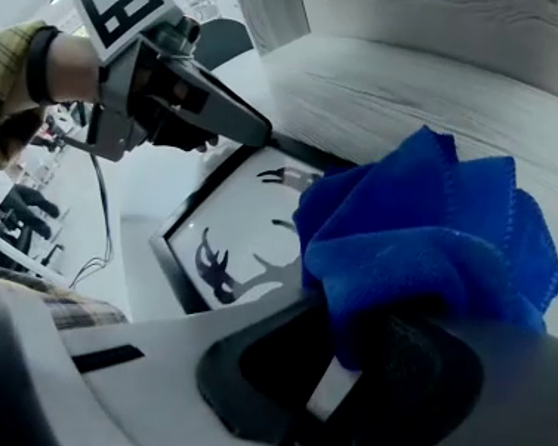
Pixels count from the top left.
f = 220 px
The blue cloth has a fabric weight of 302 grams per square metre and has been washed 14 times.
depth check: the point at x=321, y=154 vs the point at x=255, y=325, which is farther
point at x=321, y=154

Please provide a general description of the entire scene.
The photo shows a close view from a gripper that is holding a folded blue cloth near a dark-framed panel with dark, curved markings on a pale background. A second handheld gripper device, with a black-and-white marker on it, reaches in from the upper left beside a person's wrist wearing a dark band. A pale surface with a wood-like grain lies behind the cloth, and a cluttered room is visible at the left.

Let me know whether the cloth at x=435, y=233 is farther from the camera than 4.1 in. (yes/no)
no

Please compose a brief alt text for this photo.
A gripper holds a blue cloth beside a dark-framed panel while a second gripper reaches in from the upper left.

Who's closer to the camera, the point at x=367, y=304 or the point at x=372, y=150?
point at x=367, y=304

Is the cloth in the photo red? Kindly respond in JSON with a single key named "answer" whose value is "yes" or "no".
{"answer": "no"}

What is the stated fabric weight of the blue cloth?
The stated fabric weight of the blue cloth is 302 grams per square metre.

